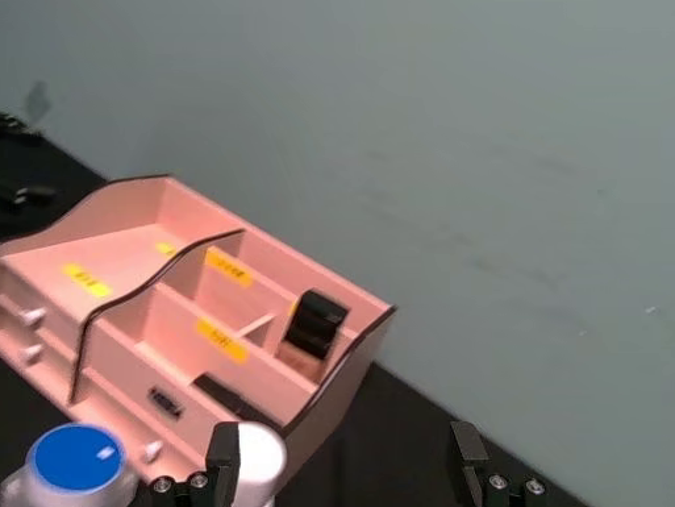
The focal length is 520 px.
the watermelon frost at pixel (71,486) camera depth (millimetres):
286
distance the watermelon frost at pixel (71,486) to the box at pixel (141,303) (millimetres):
154
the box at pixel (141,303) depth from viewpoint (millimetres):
408
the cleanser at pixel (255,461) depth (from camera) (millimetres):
241
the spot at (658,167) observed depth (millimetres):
467
